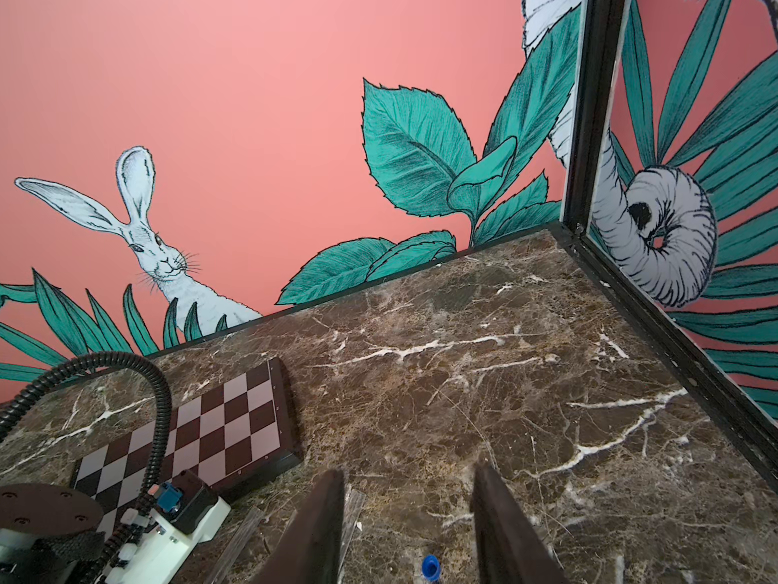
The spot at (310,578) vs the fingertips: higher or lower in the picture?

In the picture, the spot at (310,578) appears lower than the fingertips.

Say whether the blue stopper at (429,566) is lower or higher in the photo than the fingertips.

The blue stopper at (429,566) is lower in the photo.

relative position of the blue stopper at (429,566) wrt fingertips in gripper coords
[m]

The gripper-frame move from the fingertips to the blue stopper at (429,566) is 0.022 m right, 0.251 m down and 0.105 m forward.

